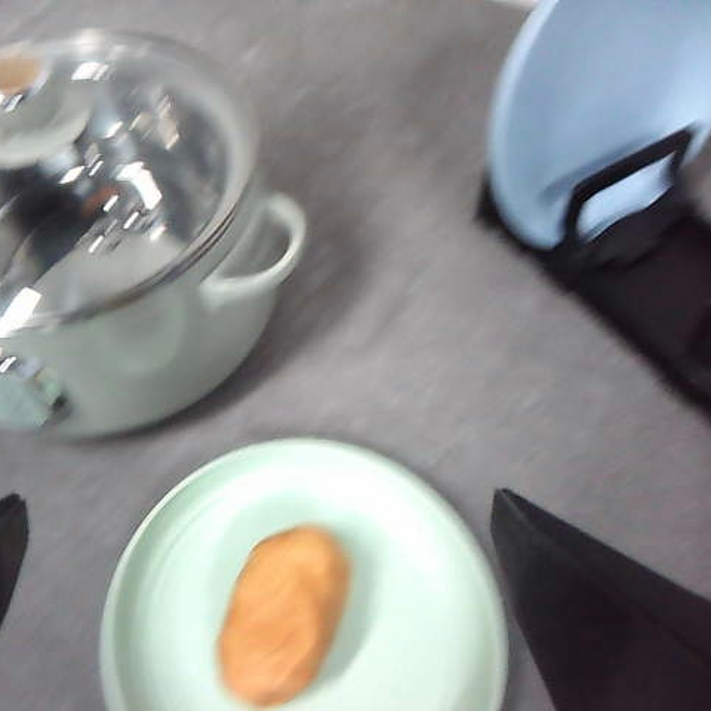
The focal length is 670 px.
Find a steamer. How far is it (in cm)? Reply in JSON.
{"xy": [71, 222], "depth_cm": 50.8}
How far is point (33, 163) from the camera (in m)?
0.352
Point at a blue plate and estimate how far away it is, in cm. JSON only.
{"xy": [603, 120], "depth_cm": 45.1}
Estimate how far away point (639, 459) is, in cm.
39.8
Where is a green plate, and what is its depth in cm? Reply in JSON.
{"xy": [425, 594], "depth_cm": 36.1}
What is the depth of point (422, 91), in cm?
60.3
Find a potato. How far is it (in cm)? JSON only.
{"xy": [285, 613], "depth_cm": 31.9}
